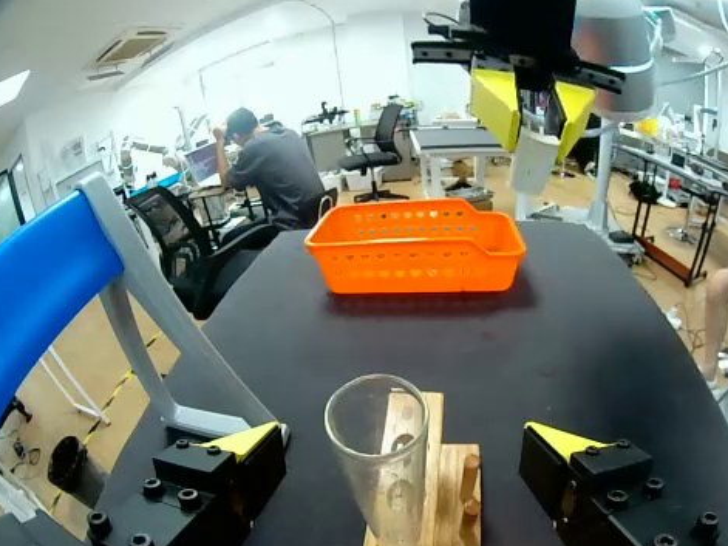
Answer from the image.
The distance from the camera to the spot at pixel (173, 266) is 1.230 metres.
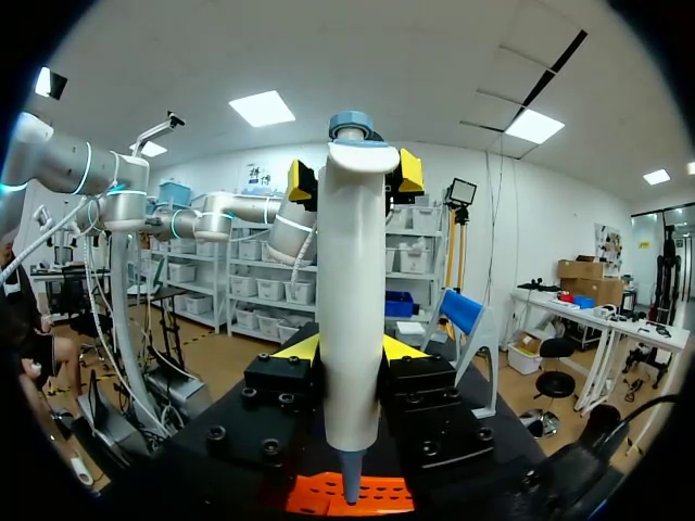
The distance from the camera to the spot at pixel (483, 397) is 0.435 metres.
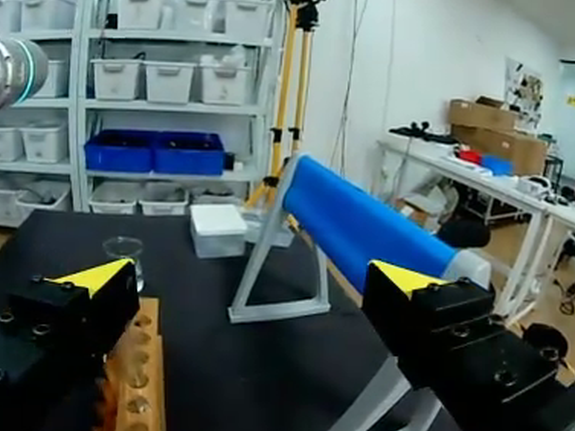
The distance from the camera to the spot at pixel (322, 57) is 2.355 metres.
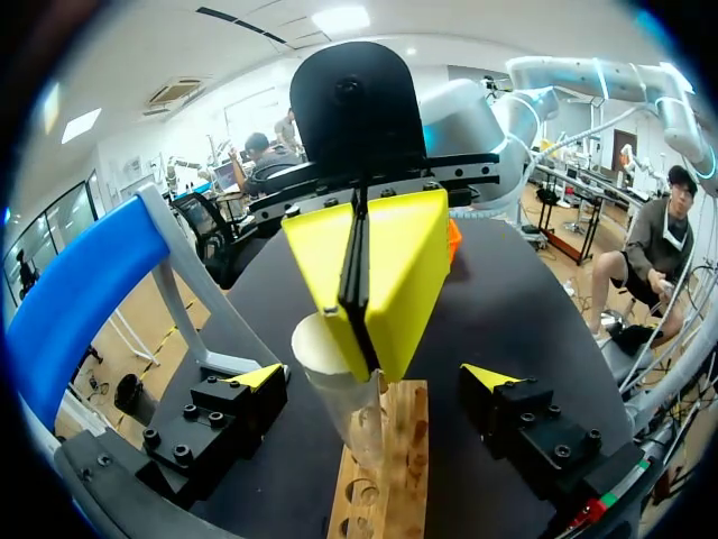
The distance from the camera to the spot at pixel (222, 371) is 0.283 metres.
